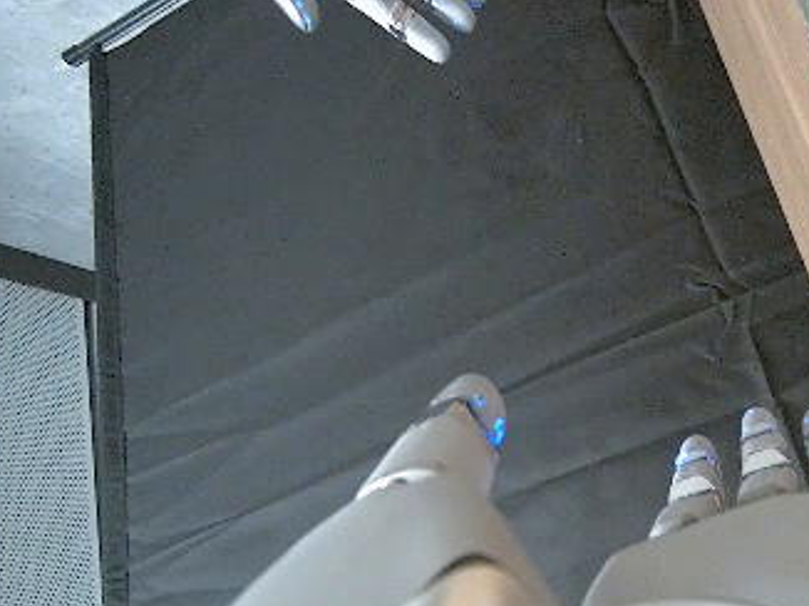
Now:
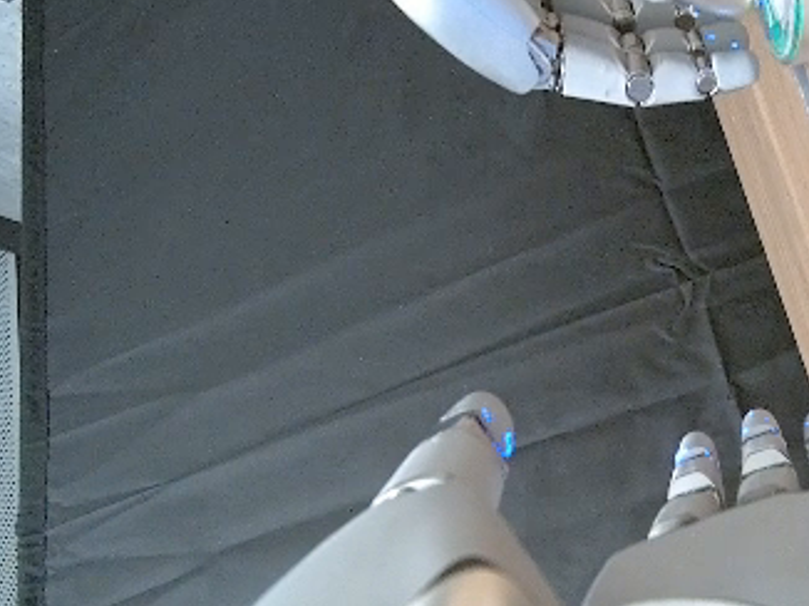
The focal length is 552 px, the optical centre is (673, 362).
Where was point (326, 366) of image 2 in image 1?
[381, 399]
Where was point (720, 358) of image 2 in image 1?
[765, 376]
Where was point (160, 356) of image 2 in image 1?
[225, 396]
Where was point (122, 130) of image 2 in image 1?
[183, 181]
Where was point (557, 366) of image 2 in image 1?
[603, 391]
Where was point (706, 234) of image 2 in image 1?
[744, 252]
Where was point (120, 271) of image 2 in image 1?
[186, 316]
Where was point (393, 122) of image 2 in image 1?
[435, 160]
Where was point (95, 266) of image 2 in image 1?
[163, 313]
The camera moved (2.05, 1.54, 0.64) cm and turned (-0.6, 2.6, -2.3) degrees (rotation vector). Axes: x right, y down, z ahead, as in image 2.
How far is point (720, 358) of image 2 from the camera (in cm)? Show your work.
In image 1: (765, 376)
Lens distortion: small
Without the rotation = (765, 376) rotated by (0.6, -2.6, 2.3) degrees = (739, 373)
Disparity in x = 739 − 720 = 19 px
Pixels from centre = 739 − 673 = 66 px
Depth = (focal length × move right − pixels from centre × move ahead) / disparity = (552 × 2.05 − 66 × 0.64) / 19 = (1131.6 − 42.24) / 19 = 1089.36 / 19 = 57.3 cm
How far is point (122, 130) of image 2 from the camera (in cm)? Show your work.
In image 1: (183, 181)
Lens distortion: small, but non-square pixels can throw off triangulation
Depth by eye ≈ 71.5 cm
